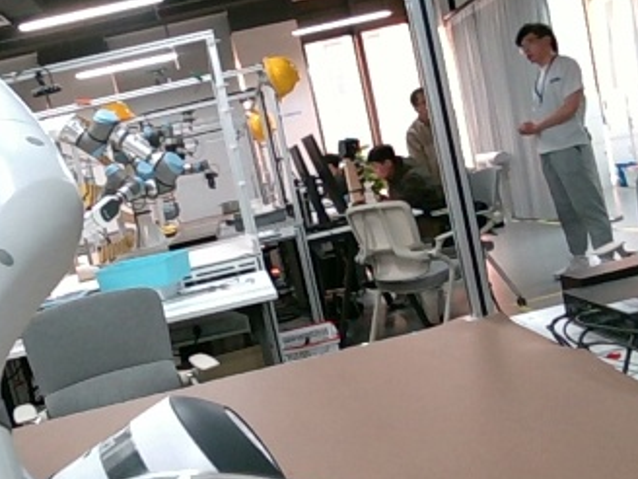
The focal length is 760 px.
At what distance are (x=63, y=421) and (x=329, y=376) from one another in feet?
1.67

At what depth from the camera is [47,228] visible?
1.612 ft

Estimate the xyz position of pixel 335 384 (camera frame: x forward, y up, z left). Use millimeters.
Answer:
(1240, -240, -26)

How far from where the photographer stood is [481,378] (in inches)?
43.98

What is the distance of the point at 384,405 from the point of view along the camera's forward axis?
108.3 cm

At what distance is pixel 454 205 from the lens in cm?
146.4

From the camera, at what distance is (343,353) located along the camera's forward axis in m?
1.44

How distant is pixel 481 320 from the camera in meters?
1.45

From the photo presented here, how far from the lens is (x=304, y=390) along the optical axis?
1238mm

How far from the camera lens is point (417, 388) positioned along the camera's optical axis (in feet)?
3.72

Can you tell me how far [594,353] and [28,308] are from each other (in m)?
0.92

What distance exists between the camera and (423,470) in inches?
33.30

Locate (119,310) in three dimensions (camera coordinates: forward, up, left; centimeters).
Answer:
(230.7, -22.2, 62.3)

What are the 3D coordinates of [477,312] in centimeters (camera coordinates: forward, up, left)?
(147.2, -14.2, -30.4)

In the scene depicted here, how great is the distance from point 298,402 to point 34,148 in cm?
76.7
